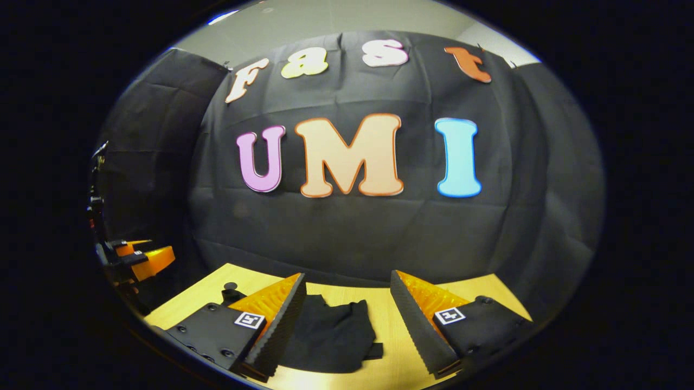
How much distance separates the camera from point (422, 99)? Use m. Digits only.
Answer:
0.458
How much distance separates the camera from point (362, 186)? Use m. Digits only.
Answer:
0.568
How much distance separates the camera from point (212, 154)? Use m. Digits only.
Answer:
0.697
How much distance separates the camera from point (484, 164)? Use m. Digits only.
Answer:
0.446
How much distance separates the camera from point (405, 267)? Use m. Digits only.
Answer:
0.573
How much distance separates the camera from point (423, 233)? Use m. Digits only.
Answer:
0.541
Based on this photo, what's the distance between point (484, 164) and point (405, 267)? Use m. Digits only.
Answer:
0.498
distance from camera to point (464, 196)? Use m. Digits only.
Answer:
0.486
